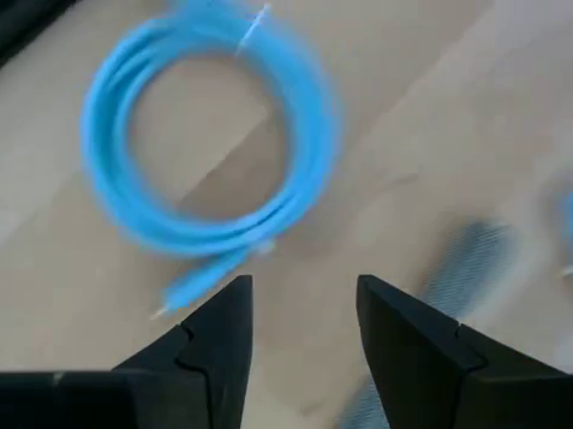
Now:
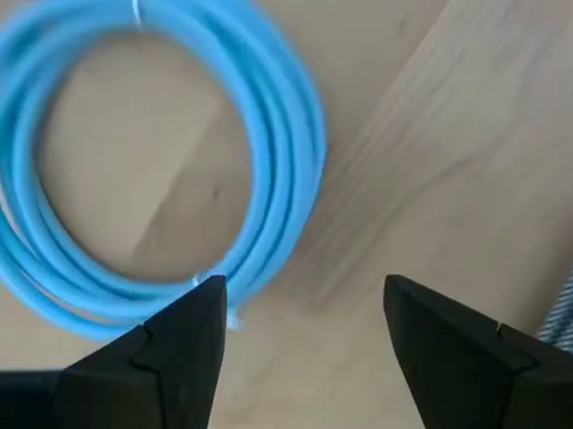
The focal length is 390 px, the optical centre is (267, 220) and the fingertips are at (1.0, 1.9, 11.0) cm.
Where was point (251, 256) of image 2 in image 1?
[276, 216]
